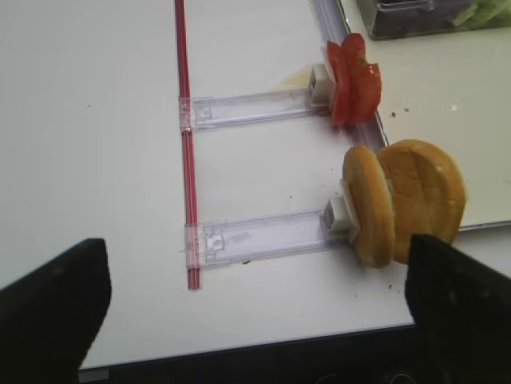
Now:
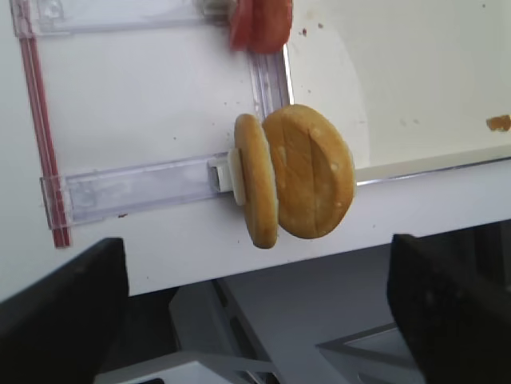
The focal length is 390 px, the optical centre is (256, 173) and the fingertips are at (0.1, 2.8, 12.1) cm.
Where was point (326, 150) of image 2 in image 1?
[429, 156]
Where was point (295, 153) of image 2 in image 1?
[401, 176]
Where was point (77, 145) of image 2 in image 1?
[214, 201]
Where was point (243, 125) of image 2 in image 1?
[352, 152]
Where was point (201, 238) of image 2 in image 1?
[316, 287]
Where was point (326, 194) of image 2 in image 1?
[438, 198]
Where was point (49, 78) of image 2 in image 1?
[198, 156]
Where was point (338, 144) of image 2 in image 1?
[440, 152]
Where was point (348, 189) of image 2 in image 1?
[458, 187]
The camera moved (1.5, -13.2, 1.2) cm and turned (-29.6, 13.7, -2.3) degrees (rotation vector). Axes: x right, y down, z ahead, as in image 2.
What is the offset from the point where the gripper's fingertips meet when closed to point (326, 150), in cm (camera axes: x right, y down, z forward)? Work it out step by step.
Match in image 1: (429, 156)
Lens distortion: small
Corrected for the turn = (429, 156) rotated by (29.6, -13.7, 2.3) degrees = (348, -55)
Parallax in y = -55 - 150 = -205 px
Pixels from centre = -55 - 173 = -228 px
Depth = (focal length * move down - pixels from centre * move ahead) / parallax = (390 * (-13.2) - (-228) * 1.2) / (-205) = (-5148 - (-273.6)) / (-205) = -4874.4 / (-205) = 23.8 cm
Right of the camera = (x - centre x) * depth / focal length = (326 - 256) * 23.8 / 390 = 4.3 cm
Down from the camera = (y - centre y) * depth / focal length = (150 - 173) * 23.8 / 390 = -1.4 cm
Offset = (right, down, depth) - fingertips = (4.3, -1.4, 23.8) - (0.1, 2.8, 12.1) = (4.2, -4.2, 11.7) cm
Is that point where the fingertips would close? no
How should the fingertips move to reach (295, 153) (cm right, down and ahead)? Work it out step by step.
Match in image 1: (401, 176)
Lens distortion: small
Corrected for the turn = (401, 176) rotated by (29.6, -13.7, 2.3) degrees = (316, -34)
Parallax in y = -34 - 153 = -187 px
Pixels from centre = -34 - 173 = -207 px
Depth = (focal length * move down - pixels from centre * move ahead) / parallax = (390 * (-13.2) - (-207) * 1.2) / (-187) = (-5148 - (-248.4)) / (-187) = -4899.6 / (-187) = 26.2 cm
Right of the camera = (x - centre x) * depth / focal length = (295 - 256) * 26.2 / 390 = 2.6 cm
Down from the camera = (y - centre y) * depth / focal length = (153 - 173) * 26.2 / 390 = -1.3 cm
Offset = (right, down, depth) - fingertips = (2.6, -1.3, 26.2) - (0.1, 2.8, 12.1) = (2.5, -4.1, 14.1) cm
Is that point where the fingertips would close? no
